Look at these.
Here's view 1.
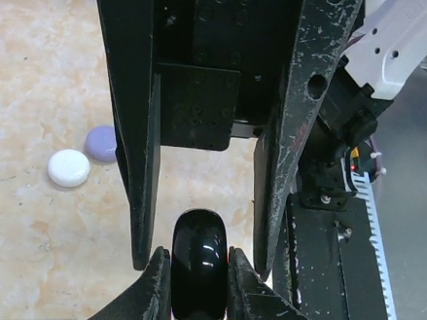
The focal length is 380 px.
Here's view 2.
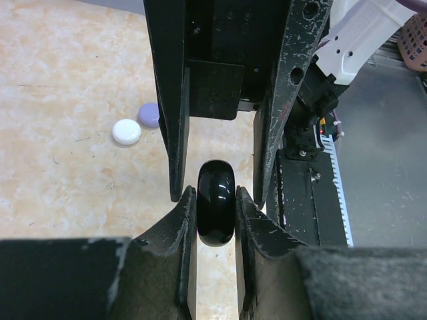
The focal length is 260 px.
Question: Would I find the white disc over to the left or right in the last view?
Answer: left

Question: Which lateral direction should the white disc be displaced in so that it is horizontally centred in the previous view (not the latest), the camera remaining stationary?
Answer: right

